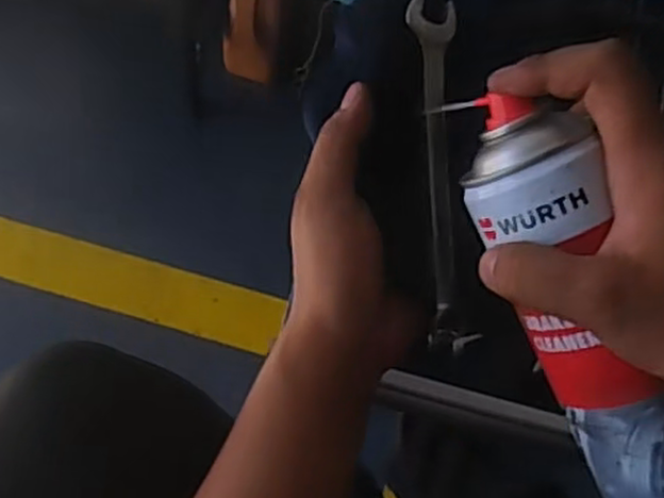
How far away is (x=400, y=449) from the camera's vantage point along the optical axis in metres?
1.154

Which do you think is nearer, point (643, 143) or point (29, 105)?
point (643, 143)

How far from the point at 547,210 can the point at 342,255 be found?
0.325ft

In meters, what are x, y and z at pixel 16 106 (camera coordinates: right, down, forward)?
(-0.621, -0.279, 1.481)

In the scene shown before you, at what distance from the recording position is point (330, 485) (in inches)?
14.40

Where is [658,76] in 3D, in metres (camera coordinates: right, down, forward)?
(0.255, -0.135, 0.625)

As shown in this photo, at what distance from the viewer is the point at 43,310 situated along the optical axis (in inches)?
55.39

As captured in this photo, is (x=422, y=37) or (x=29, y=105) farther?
(x=29, y=105)

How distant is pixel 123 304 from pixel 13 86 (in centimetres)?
48.8

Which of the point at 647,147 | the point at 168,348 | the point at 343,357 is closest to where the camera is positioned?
the point at 647,147

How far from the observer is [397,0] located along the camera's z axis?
39.4 centimetres

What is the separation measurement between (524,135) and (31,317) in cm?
127.4

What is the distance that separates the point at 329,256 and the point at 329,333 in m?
0.037

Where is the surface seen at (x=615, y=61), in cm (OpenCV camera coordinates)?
(10.5, -7.0, 29.6)

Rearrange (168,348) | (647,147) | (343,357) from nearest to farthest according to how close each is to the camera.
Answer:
(647,147)
(343,357)
(168,348)

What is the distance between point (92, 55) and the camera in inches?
58.93

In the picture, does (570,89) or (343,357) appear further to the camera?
(343,357)

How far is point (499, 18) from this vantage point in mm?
650

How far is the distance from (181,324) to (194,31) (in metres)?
0.524

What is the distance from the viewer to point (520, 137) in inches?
12.71

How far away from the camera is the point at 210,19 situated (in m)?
1.362

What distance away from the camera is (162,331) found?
1.384 m

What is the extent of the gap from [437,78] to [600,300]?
0.542 feet
